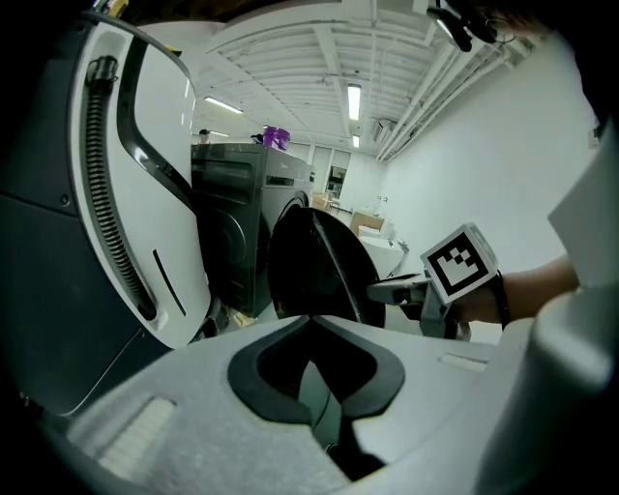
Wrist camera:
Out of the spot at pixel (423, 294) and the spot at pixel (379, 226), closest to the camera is the spot at pixel (423, 294).
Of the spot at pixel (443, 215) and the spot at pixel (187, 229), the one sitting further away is the spot at pixel (443, 215).
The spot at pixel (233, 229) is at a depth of 53.5 centimetres.
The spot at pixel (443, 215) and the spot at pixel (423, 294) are 166.4 centimetres apart.
